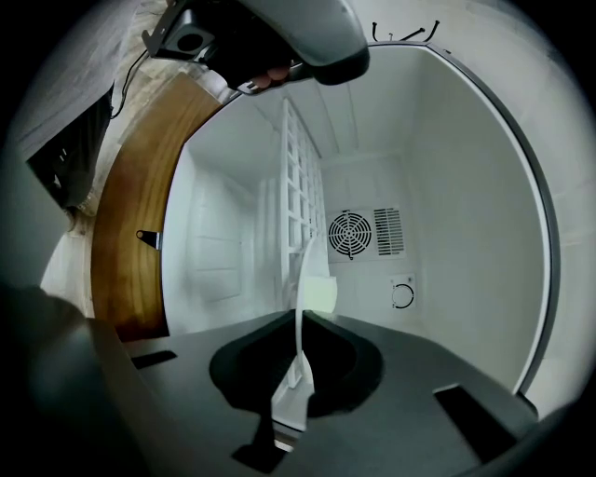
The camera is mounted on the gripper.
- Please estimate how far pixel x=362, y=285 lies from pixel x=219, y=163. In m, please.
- approx. 0.403 m
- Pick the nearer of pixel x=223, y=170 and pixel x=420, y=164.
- pixel x=420, y=164
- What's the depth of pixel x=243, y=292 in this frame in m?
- approx. 0.320 m
